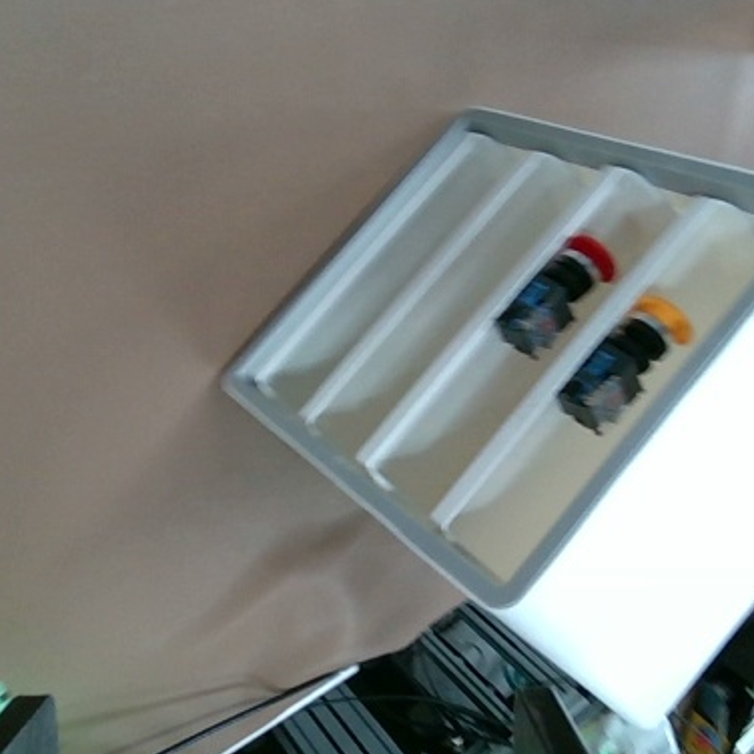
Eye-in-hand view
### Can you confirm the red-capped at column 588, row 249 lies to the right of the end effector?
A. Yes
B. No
A. Yes

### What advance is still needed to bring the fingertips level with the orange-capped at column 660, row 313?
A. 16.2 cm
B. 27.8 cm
B. 27.8 cm

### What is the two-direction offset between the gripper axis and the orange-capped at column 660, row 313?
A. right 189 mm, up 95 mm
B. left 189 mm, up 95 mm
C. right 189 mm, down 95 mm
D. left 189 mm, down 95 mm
A. right 189 mm, up 95 mm

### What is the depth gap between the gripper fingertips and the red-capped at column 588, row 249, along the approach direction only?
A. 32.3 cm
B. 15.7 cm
A. 32.3 cm

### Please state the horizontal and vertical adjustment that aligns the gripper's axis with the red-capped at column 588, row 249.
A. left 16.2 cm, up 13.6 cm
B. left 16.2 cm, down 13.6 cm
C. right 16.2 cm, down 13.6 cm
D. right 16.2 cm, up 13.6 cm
D. right 16.2 cm, up 13.6 cm

